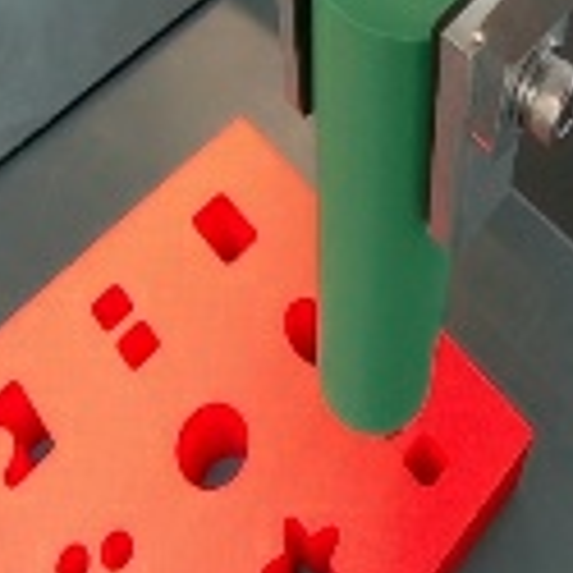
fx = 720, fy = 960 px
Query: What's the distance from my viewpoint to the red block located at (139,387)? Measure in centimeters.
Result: about 37.2cm
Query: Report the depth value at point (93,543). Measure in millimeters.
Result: about 340mm
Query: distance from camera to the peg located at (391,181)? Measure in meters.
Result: about 0.130m
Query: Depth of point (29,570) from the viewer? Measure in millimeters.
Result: about 337mm
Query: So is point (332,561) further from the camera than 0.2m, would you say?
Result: yes
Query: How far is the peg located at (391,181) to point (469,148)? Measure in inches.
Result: about 0.8in
